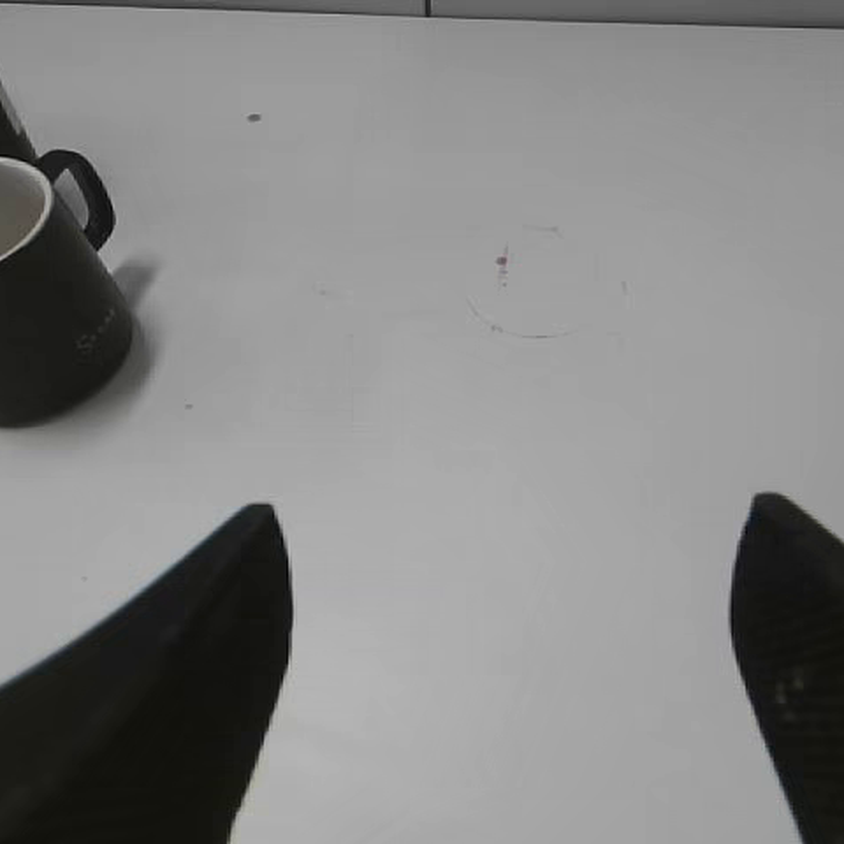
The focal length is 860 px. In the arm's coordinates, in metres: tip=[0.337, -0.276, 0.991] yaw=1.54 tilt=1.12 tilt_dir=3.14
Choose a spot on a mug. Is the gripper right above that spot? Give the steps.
Mug: at (48, 326)
Going straight down, the gripper lands: below the picture
Error right in the picture ≈ -0.200 m
Error up in the picture ≈ 0.200 m
Picture right, in the arm's axes = (cos(yaw), sin(yaw)) = (cos(1.54), sin(1.54)) = (0.031, 1.000)
Picture up, in the arm's axes = (-sin(yaw), cos(yaw)) = (-1.000, 0.031)
Move = error right × picture right + error up × picture up = -0.200 × (0.031, 1.000) + 0.200 × (-1.000, 0.031) = (-0.206, -0.194) m
Target = tip + move = (0.337, -0.276) + (-0.206, -0.194) = (0.131, -0.470) m
Distance to move = √((-0.206)² + (-0.194)²) = 0.283 m
Lined up (within 0.02 m)? 0.283 ≥ 0.02, so no
